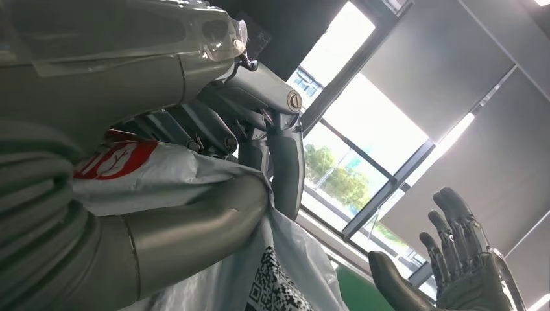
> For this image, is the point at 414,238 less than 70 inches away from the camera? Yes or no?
no
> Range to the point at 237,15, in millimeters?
It's 350 millimeters away.
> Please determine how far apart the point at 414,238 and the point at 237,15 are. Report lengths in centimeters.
Around 345.9 centimeters, point to point.
